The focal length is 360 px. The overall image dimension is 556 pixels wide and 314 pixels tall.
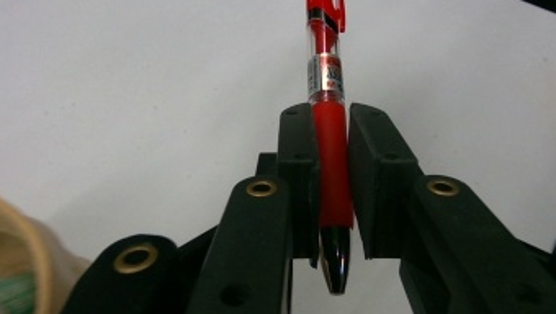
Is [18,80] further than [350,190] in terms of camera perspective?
Yes

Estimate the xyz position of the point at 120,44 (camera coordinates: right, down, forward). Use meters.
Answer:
(-0.112, -0.080, 0.261)

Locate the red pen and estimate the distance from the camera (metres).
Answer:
(331,157), 0.099 metres

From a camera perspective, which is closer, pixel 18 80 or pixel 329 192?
pixel 329 192

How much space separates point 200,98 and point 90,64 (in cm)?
8.6

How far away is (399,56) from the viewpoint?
0.24 metres

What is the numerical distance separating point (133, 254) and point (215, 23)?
23.9 centimetres

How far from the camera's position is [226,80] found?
23.6 cm

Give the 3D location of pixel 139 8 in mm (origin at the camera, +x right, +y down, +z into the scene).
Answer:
(-108, -116, 285)

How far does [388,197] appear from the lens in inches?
3.11

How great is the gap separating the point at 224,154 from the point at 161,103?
0.192ft

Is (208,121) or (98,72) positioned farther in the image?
(98,72)

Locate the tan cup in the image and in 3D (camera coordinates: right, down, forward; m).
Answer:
(8, 249), at (-0.091, 0.032, 0.129)

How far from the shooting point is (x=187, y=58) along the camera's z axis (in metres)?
0.25

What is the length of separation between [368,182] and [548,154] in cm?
16.8

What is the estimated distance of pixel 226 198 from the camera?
0.609 ft

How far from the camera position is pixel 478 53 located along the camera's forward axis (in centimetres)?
23.9

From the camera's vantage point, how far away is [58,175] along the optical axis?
199 mm

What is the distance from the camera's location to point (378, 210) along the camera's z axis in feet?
0.26
